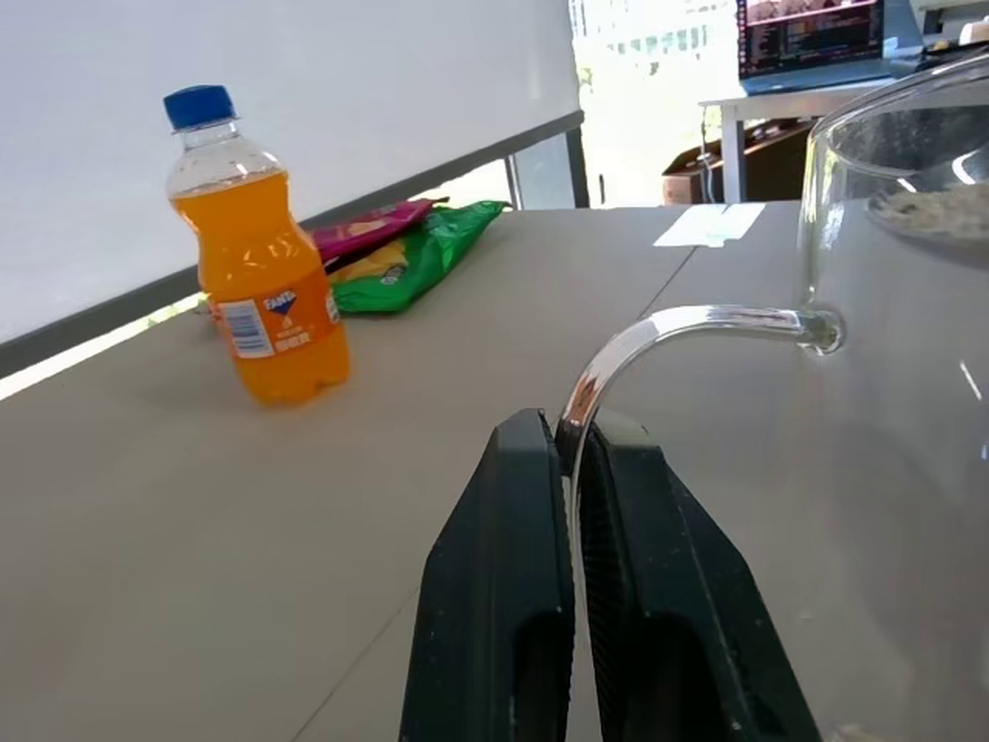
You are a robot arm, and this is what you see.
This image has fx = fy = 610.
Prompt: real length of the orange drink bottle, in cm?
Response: 16.3

